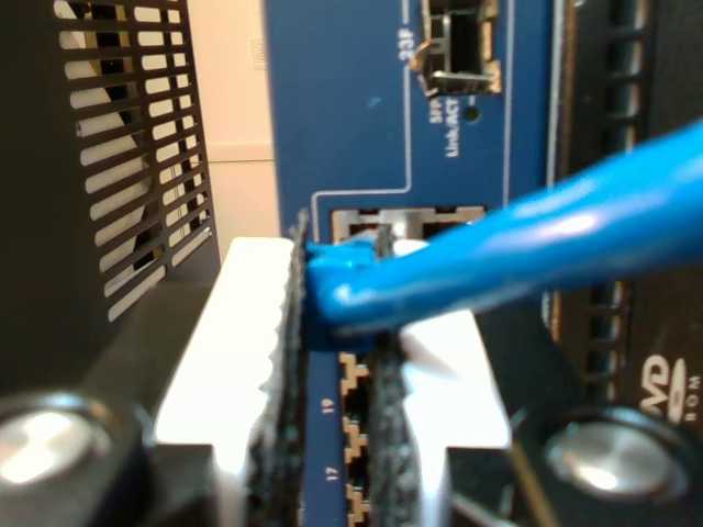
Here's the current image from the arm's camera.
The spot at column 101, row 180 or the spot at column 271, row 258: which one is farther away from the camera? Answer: the spot at column 101, row 180
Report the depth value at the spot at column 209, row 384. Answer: 0.072 m
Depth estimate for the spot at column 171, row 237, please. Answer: 0.449 m
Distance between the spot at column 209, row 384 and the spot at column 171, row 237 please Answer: 0.394 m
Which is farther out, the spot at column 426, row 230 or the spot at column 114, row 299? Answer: the spot at column 114, row 299
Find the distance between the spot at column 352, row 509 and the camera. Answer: 0.132 m
